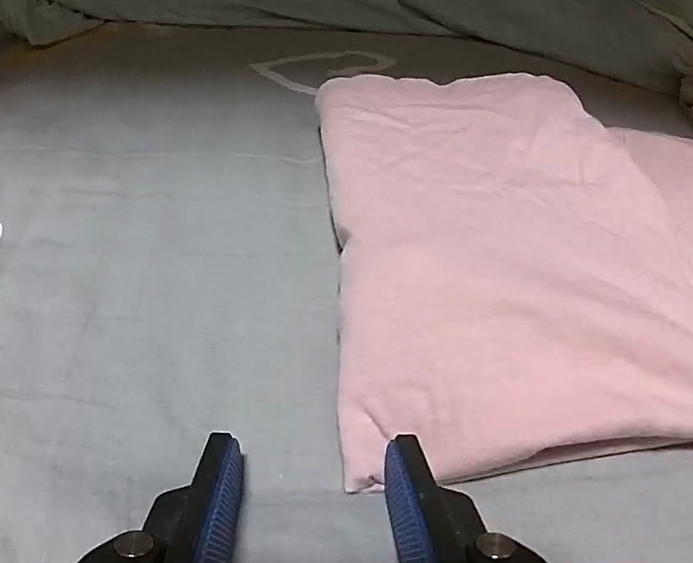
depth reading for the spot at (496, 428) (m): 0.115
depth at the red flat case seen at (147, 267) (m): not in the image
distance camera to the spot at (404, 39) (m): 0.472
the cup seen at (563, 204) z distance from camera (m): not in this picture
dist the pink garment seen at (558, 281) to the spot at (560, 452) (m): 0.053
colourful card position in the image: not in the image
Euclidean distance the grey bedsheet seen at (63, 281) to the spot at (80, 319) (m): 0.022
